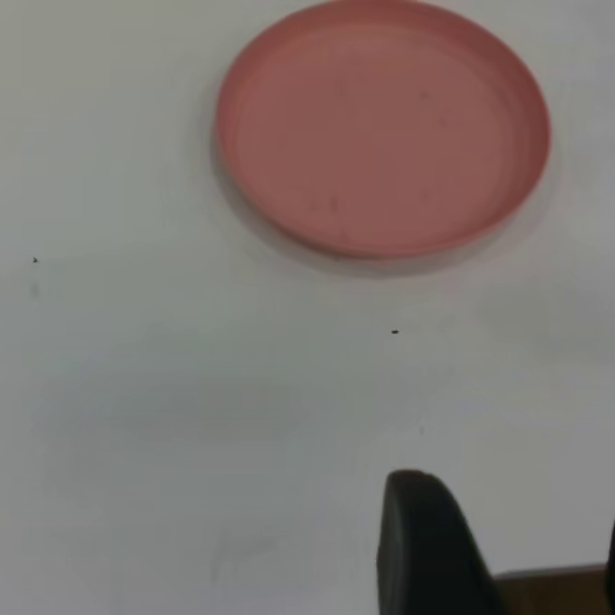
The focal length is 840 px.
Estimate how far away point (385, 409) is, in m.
0.450
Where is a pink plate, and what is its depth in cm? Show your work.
Location: (382, 126)
Edges: (216, 129), (549, 129)
Size in the image = 549 - 216 = 333 px
Real size ≈ 20.2 cm
Distance = focal length · real size / size in the image = 840 · 20.2 / 333 = 51.0 cm
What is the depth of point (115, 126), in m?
0.536
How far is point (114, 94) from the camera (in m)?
0.547
